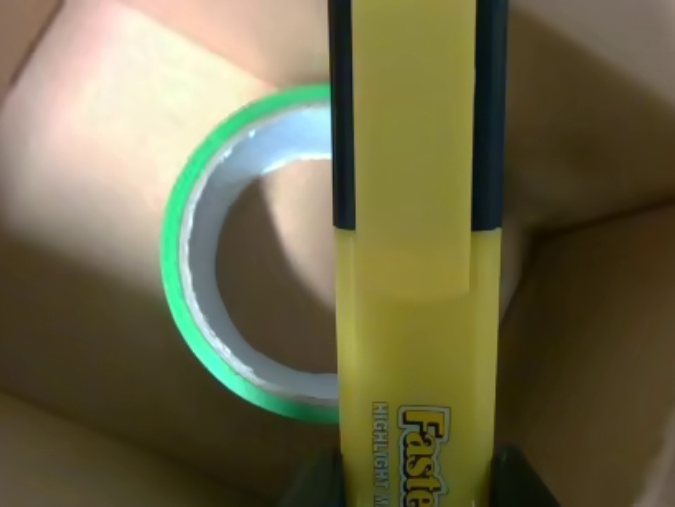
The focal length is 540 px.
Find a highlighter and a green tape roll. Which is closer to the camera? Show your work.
Highlighter: at (418, 48), depth: about 6.7 cm
Green tape roll: at (275, 132), depth: about 14.5 cm
Depths: 6.7 < 14.5
Closer to the camera: highlighter
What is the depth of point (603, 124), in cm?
12.4
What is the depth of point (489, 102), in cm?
6.9
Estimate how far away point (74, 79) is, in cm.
16.9
